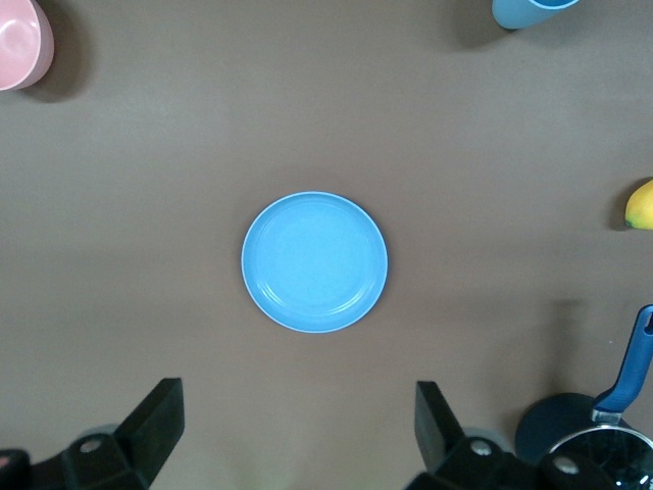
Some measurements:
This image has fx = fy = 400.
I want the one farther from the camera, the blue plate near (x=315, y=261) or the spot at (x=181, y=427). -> The blue plate near (x=315, y=261)
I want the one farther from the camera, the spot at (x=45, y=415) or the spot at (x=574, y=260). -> The spot at (x=45, y=415)
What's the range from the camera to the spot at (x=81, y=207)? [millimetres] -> 559 millimetres
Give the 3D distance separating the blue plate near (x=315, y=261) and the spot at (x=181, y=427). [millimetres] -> 413 millimetres
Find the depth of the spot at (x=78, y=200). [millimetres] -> 557 millimetres
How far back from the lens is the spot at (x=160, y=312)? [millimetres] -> 590 millimetres
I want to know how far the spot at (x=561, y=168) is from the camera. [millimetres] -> 521 millimetres
